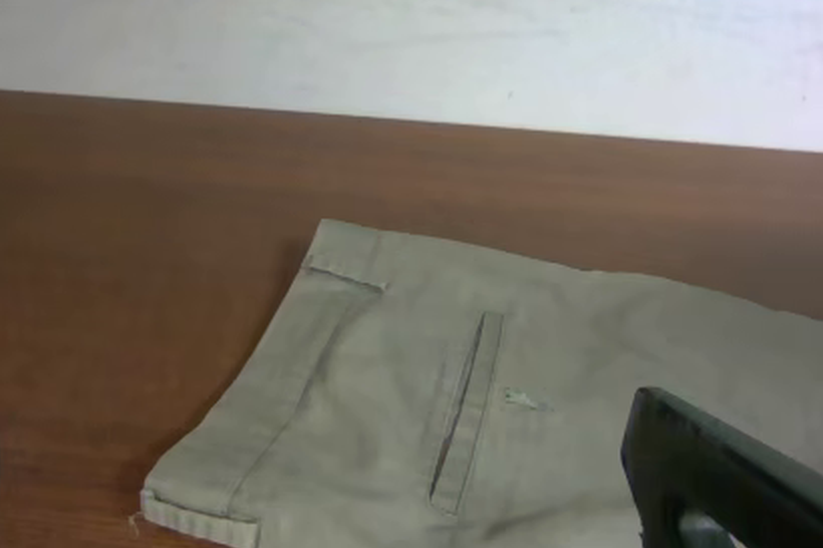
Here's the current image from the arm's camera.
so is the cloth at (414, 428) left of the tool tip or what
no
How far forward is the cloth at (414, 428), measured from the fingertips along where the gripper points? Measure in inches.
6.2 inches or so.
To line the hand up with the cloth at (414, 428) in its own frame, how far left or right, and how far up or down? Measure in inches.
You'd move 1.8 inches right and 6.3 inches down.
